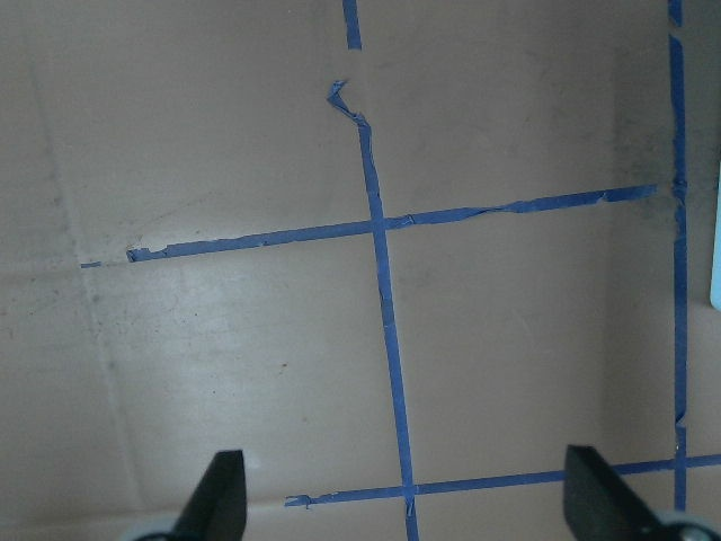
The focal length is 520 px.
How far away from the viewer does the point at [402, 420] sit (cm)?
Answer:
45.6
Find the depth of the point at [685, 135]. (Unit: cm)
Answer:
40.0
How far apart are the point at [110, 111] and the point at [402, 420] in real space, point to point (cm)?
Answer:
35.1
